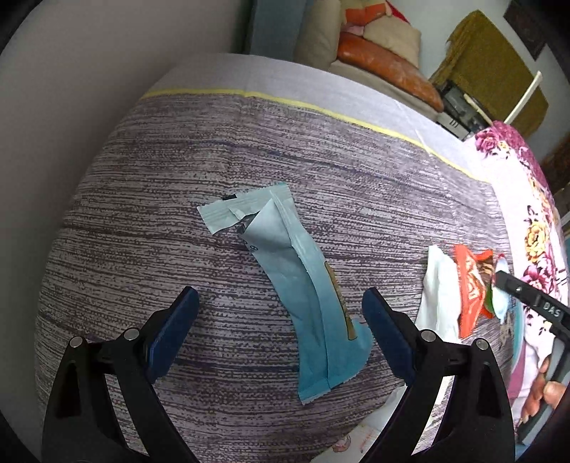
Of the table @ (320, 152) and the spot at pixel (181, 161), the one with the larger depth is the table @ (320, 152).
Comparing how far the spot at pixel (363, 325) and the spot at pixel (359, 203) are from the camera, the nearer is the spot at pixel (363, 325).
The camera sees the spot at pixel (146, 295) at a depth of 11.5 centimetres.
